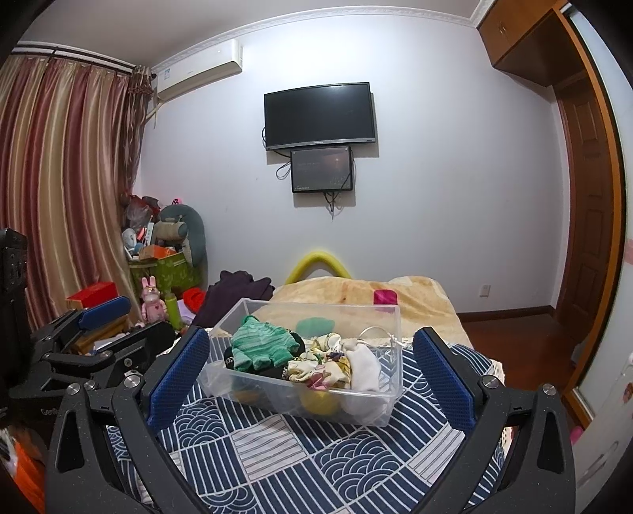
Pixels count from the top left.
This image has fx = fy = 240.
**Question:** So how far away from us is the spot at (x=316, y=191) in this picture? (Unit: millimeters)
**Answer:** 1514mm

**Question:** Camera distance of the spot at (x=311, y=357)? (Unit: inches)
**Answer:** 10.3in

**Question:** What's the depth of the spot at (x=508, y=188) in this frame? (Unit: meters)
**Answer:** 1.259m

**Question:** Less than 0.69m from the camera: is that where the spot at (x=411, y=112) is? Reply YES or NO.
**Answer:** NO

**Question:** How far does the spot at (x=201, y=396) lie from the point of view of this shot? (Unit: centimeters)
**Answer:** 28.7cm

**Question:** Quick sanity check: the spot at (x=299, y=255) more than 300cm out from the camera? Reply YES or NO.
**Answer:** NO

